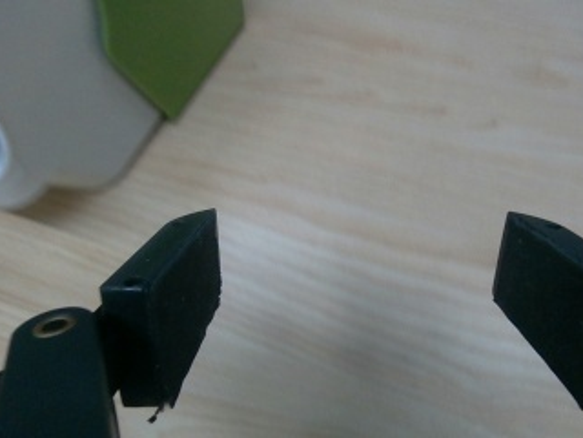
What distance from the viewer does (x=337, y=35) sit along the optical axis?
0.307 meters

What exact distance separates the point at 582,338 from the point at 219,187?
0.184m

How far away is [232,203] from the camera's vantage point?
0.216 m

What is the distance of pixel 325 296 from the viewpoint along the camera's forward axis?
184 millimetres

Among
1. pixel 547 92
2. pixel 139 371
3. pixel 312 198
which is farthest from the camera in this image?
pixel 547 92

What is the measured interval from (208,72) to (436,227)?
185 millimetres

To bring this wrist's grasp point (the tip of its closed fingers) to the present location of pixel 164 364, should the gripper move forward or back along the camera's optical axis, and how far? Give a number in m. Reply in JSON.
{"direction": "back", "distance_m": 0.039}

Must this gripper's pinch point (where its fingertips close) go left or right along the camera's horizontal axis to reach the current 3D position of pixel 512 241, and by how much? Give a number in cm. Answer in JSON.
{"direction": "right", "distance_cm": 3.6}

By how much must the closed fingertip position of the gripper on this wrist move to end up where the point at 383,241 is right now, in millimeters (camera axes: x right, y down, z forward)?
(31, 5, 88)

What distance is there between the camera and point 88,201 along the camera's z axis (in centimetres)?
22.0

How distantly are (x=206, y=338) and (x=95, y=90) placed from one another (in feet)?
0.411

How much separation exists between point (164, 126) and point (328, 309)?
0.154 m

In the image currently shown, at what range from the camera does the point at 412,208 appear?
21.0 cm

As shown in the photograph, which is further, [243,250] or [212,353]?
[243,250]

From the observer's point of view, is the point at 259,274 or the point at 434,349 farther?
the point at 259,274

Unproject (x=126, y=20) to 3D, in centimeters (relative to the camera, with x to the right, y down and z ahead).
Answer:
(-7.7, -9.3, 19.0)

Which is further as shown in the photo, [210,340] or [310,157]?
[310,157]

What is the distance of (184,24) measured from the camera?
237 millimetres

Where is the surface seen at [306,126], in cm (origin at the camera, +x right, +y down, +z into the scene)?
(1.0, -5.8, 24.8)

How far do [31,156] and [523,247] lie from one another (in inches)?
7.04

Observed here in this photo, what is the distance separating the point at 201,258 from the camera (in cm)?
9.0

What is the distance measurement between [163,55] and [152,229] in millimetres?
97

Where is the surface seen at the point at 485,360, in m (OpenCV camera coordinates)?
(0.083, 0.061, 0.164)

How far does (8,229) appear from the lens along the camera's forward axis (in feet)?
0.693

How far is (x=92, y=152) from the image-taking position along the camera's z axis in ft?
0.654

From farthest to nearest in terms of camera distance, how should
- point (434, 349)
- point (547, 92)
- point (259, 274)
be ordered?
point (547, 92)
point (259, 274)
point (434, 349)

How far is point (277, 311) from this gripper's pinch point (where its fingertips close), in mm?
81
